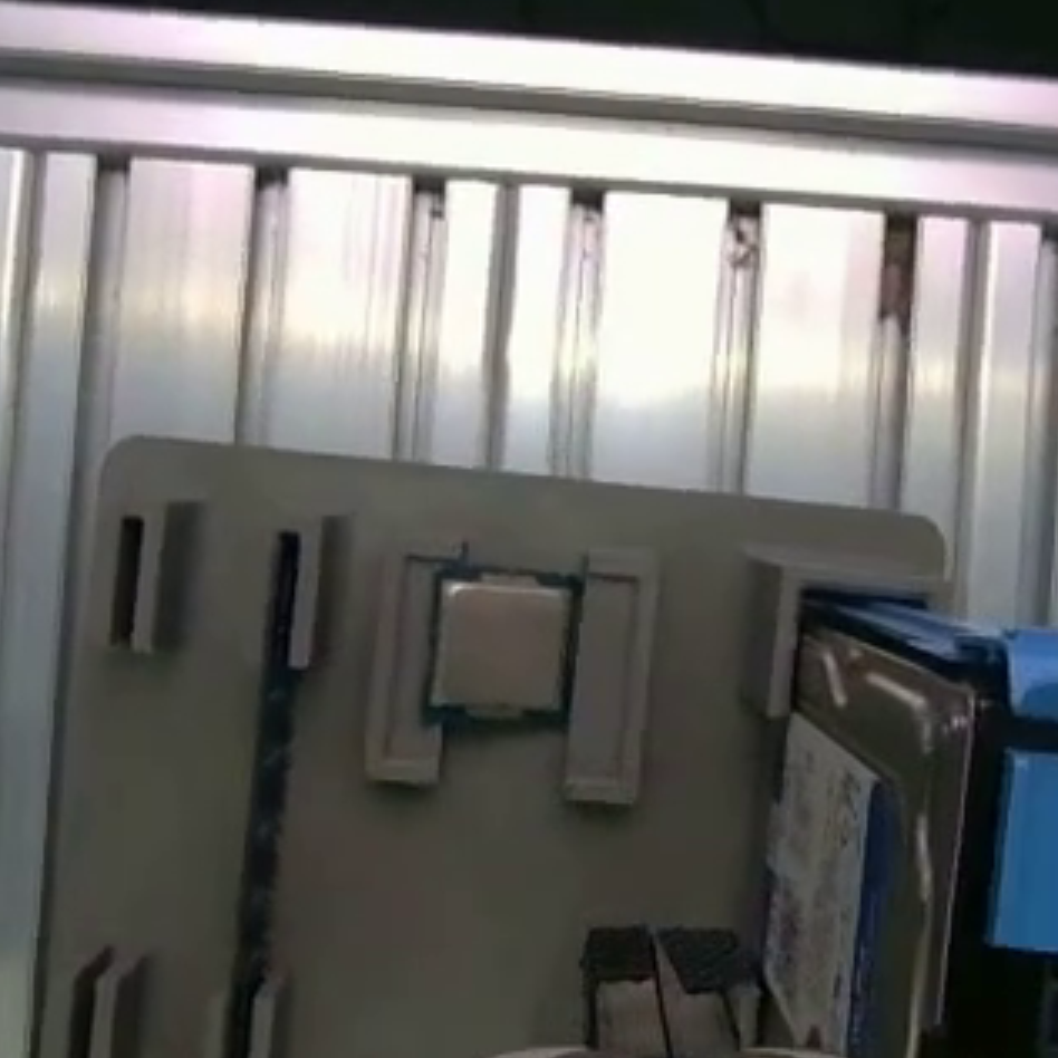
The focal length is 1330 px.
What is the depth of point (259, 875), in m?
0.31
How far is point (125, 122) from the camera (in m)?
0.34
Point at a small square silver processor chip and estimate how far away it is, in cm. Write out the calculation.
Position in the image: (500, 627)
Endpoints: (495, 715), (506, 578)
Apparent size = √((506 - 495)² + (715 - 578)²) = 137 px
True size ≈ 3.3 cm
Distance = focal length × true size / apparent size = 1330 × 3.3 / 137 = 32.0 cm
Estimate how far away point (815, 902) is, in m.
0.25
